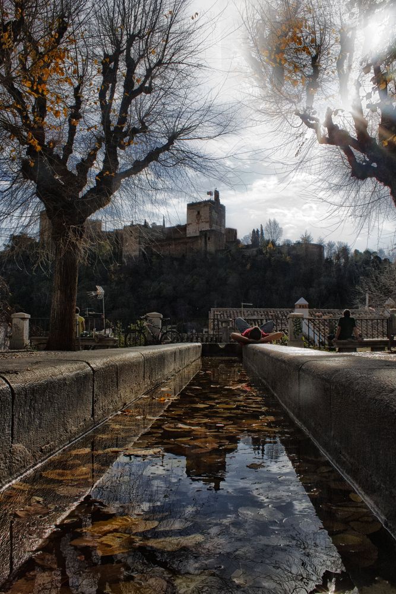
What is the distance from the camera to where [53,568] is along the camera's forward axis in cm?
140

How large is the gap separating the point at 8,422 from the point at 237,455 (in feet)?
4.28

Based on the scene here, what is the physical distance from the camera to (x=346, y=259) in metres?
74.8

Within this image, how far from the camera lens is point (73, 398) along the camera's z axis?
9.80 ft

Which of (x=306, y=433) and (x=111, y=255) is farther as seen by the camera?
(x=111, y=255)

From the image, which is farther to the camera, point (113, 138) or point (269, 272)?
point (269, 272)

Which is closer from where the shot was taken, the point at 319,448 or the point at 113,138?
the point at 319,448

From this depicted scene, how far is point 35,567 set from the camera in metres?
1.40

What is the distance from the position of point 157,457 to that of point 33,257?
7.59 meters

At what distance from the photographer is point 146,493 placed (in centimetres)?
202

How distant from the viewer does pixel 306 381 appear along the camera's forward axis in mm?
3229

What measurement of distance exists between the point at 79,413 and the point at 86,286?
7341 centimetres

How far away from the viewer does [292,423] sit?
3.59 m

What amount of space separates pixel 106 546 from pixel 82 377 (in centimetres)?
174

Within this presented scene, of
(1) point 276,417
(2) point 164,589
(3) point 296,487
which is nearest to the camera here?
(2) point 164,589

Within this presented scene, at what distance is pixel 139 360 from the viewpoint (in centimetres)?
499

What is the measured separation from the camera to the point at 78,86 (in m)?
8.11

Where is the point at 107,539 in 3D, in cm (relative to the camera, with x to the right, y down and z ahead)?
(-32, 85, 157)

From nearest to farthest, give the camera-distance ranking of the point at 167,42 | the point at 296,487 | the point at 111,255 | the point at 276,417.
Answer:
the point at 296,487
the point at 276,417
the point at 167,42
the point at 111,255

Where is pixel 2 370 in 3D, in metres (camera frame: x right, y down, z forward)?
(-1.06, 0.40, 2.40)

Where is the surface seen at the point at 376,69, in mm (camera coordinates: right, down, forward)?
(3784, -4822, 9445)

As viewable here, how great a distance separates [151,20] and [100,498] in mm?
8552

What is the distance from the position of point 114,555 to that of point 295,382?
2.46 m
